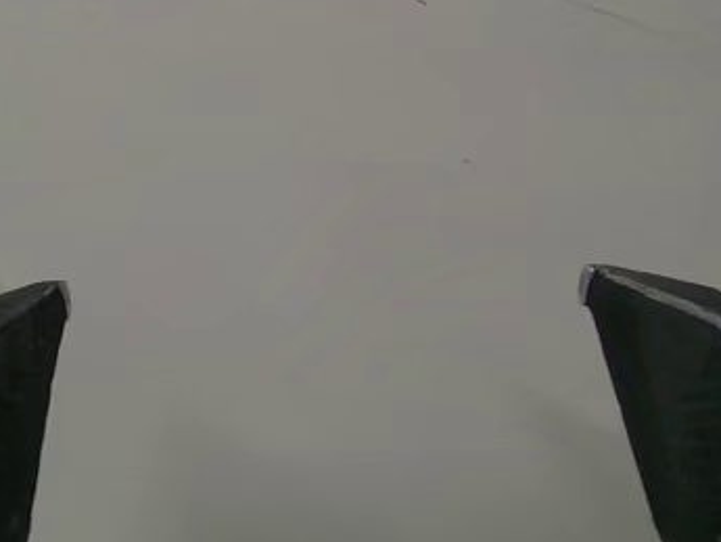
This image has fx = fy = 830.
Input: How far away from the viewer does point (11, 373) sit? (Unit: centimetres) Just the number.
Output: 7.7
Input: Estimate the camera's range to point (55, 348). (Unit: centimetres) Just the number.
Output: 9.6
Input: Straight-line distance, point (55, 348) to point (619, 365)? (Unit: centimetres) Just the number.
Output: 6.6
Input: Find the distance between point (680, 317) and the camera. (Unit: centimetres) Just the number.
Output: 8.6
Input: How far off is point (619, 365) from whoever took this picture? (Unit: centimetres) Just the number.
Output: 10.0
